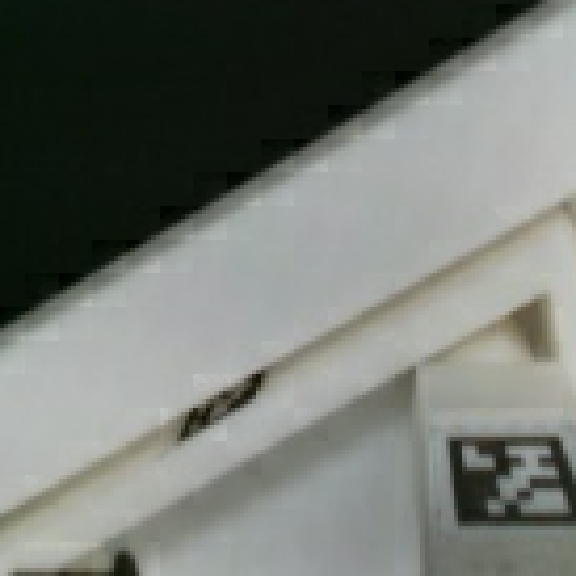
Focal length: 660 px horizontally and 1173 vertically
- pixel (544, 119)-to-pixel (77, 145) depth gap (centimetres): 4.9
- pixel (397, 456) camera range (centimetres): 16.7
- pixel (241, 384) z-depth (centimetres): 14.4
